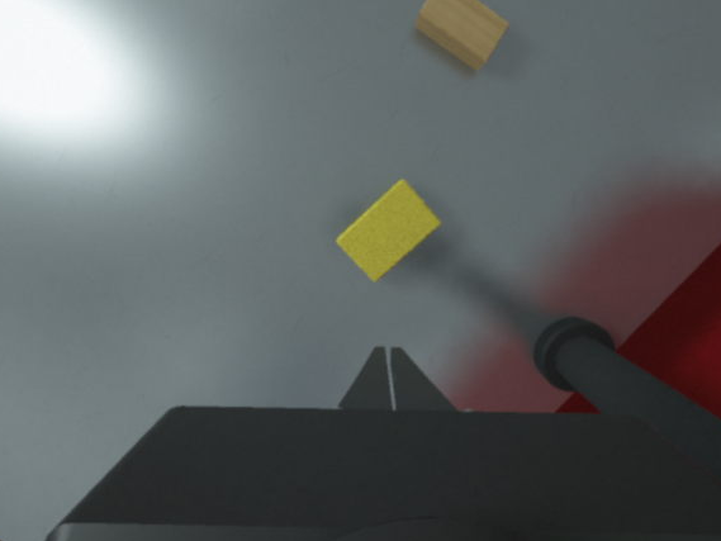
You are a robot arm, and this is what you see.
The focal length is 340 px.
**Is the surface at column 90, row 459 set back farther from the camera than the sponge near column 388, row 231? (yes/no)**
Yes.

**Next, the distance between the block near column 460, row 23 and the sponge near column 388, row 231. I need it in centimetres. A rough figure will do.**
Close to 21 cm.

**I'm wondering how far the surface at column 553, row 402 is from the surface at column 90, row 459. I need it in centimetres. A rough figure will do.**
Just about 59 cm.

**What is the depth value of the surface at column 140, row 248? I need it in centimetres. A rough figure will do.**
About 39 cm from the camera.

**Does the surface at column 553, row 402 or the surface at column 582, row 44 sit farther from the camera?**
Farther: the surface at column 553, row 402

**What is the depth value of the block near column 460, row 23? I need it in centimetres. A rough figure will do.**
Its depth is about 32 cm.

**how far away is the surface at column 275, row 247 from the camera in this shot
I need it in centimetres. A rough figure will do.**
I'd estimate 39 cm.

